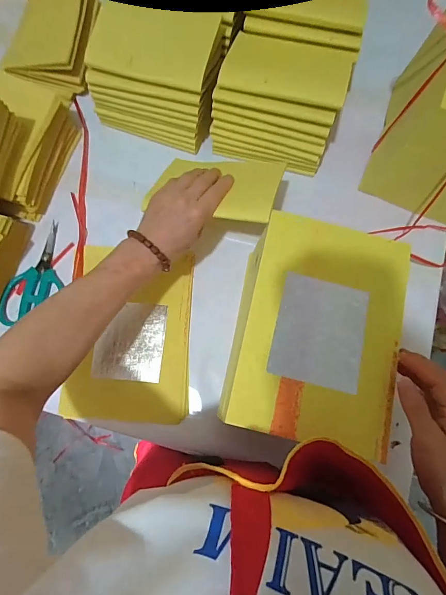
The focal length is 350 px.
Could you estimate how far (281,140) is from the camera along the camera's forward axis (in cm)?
48.9

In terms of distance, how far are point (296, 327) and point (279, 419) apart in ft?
0.295

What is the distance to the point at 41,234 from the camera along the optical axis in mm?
506

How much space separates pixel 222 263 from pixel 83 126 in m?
0.312

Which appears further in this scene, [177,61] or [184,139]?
[184,139]

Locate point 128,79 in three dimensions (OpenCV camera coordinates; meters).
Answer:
(-0.126, -0.289, 0.462)

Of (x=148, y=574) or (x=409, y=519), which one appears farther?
(x=409, y=519)

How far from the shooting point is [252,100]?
457 mm

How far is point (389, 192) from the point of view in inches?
19.76

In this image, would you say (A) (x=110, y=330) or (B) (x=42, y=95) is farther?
(B) (x=42, y=95)

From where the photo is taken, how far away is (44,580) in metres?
0.154

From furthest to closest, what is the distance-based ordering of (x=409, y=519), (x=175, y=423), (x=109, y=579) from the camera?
(x=175, y=423) > (x=409, y=519) > (x=109, y=579)

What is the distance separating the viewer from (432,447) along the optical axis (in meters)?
0.302

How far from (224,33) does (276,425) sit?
0.510 m

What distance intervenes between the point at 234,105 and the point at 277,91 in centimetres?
6.2

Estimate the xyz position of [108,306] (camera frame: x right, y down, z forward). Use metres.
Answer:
(-0.114, 0.009, 0.347)

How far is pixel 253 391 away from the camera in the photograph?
1.086 ft

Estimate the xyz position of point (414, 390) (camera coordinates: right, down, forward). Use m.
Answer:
(0.175, 0.085, 0.318)

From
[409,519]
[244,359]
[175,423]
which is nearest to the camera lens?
[409,519]

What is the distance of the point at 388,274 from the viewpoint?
35.9 centimetres

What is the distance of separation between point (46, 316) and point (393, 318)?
334 mm

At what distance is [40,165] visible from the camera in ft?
1.586

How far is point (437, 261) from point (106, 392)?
0.500 metres
